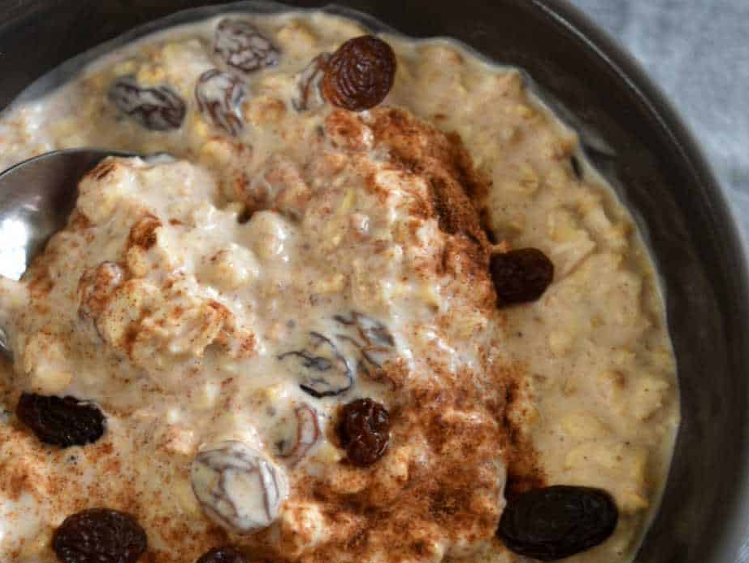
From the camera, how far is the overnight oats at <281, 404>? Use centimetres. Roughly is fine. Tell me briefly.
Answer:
About 30 centimetres.
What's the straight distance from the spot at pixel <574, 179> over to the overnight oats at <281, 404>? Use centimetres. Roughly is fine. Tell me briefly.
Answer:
Straight line: 6 centimetres.
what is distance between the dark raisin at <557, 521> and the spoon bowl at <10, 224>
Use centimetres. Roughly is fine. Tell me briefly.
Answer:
Looks like 10 centimetres.
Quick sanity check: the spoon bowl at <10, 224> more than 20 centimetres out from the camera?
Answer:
Yes.
